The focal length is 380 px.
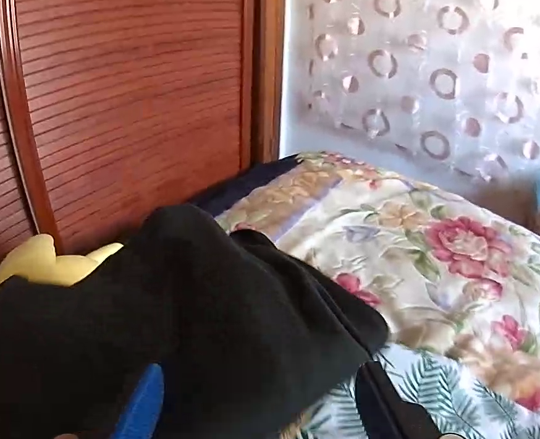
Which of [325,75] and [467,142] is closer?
[467,142]

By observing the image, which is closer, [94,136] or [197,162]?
[94,136]

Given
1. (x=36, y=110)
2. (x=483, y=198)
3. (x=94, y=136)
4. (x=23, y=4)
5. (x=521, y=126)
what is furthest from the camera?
(x=483, y=198)

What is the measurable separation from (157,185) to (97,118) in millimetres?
286

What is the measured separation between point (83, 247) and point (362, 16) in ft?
4.938

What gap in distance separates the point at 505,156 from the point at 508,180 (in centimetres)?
10.9

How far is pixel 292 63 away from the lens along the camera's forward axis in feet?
6.200

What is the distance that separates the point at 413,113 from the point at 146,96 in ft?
3.995

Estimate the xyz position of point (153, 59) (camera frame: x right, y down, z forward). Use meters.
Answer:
(-0.282, -0.403, 0.868)

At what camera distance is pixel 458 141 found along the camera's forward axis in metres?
1.552

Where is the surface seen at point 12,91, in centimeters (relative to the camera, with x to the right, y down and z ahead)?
(-49.3, -26.8, 60.0)

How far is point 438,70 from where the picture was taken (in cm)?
147.7

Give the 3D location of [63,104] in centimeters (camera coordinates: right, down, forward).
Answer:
(-43.1, -25.7, 71.2)

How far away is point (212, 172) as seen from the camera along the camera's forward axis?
1.217 m

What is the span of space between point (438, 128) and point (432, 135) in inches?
1.89

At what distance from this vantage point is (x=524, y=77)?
1255 millimetres

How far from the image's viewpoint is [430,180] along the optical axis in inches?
67.06

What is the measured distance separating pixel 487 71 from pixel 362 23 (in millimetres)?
597

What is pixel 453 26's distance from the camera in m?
1.346

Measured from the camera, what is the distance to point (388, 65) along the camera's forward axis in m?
1.604

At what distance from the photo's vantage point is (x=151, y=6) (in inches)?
31.17

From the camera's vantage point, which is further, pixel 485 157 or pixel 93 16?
pixel 485 157

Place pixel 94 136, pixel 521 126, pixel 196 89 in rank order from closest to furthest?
1. pixel 94 136
2. pixel 196 89
3. pixel 521 126
